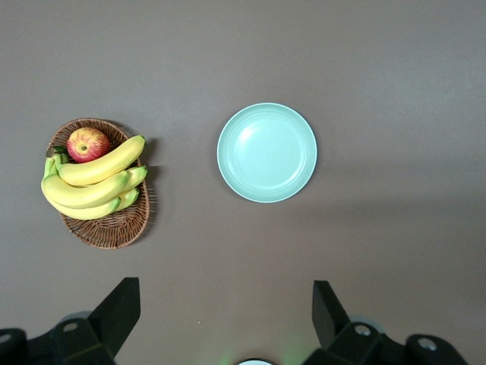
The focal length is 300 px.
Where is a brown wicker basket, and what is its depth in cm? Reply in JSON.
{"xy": [117, 230], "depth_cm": 65.0}
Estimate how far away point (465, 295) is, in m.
0.64
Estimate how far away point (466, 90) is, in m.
0.57
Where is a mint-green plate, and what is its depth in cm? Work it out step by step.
Position in the image: (267, 146)
Endpoints: (217, 152), (317, 152)
Size in pixels = 317 - 217 = 100 px
True size ≈ 19.8 cm
Depth = focal length · true size / size in pixels = 300 · 19.8 / 100 = 59.4 cm
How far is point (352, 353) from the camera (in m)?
0.09
